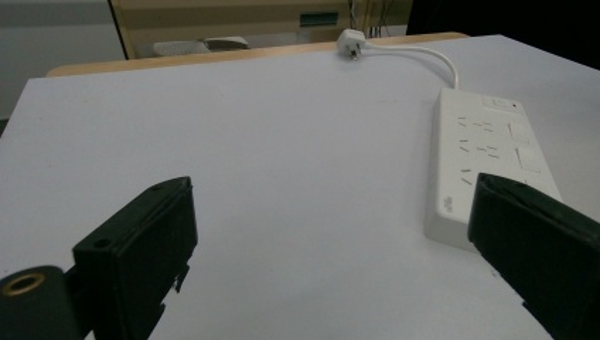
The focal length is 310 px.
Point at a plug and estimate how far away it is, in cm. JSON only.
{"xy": [351, 40], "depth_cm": 44.5}
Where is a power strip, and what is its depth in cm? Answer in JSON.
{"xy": [484, 142], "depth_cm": 26.6}
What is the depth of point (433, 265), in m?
0.195
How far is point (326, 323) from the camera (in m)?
0.163
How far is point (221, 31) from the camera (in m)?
1.415
